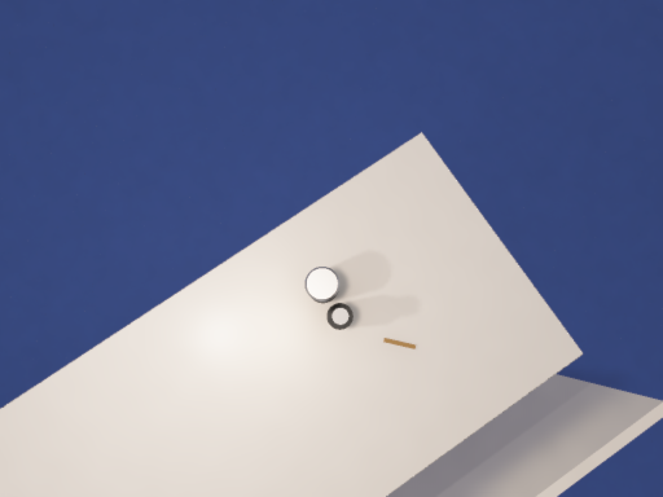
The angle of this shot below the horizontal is 82 degrees.
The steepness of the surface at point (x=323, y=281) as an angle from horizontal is 0 degrees.
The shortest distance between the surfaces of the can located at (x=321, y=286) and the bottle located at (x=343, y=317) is 1.1 cm.
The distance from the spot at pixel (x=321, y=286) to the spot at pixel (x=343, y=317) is 7.4 cm.
